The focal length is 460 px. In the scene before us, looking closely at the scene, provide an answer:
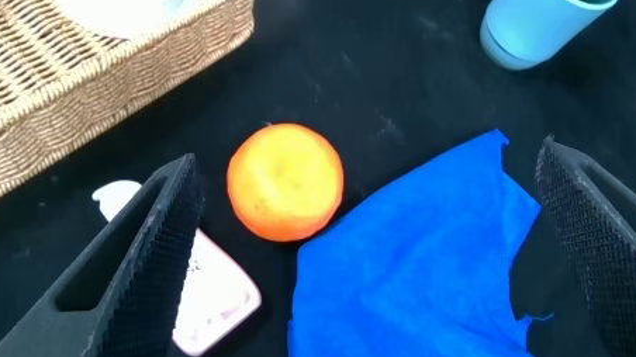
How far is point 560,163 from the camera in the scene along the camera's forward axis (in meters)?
0.105

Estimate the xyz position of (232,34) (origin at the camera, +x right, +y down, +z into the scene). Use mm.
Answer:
(-63, -107, 340)

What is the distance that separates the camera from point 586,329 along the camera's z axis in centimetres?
33.1

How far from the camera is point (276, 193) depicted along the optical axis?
0.268 meters

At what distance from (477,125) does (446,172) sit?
0.079 metres

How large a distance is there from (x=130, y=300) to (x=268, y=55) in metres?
0.309

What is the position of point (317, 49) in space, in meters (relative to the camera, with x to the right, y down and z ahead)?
(0.000, -0.106, 0.375)

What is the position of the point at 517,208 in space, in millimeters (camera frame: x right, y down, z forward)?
(155, 23, 347)

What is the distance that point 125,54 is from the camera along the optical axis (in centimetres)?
26.3

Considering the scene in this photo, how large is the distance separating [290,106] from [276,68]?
0.115 ft

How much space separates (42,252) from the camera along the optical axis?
274 millimetres

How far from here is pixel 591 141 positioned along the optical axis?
1.332 ft

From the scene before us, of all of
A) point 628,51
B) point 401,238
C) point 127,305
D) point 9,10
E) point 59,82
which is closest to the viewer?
point 127,305

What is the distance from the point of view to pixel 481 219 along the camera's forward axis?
310mm

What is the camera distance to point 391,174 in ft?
1.133

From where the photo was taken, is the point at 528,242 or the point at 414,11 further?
the point at 414,11

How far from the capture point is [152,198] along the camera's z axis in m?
0.096

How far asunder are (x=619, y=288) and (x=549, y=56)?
0.368 m

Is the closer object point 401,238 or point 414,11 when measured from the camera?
point 401,238

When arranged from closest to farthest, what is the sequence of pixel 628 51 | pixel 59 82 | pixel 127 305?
pixel 127 305
pixel 59 82
pixel 628 51

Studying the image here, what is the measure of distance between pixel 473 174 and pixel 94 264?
0.296 metres

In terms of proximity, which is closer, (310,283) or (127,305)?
(127,305)

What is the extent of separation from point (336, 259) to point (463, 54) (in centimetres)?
24.2
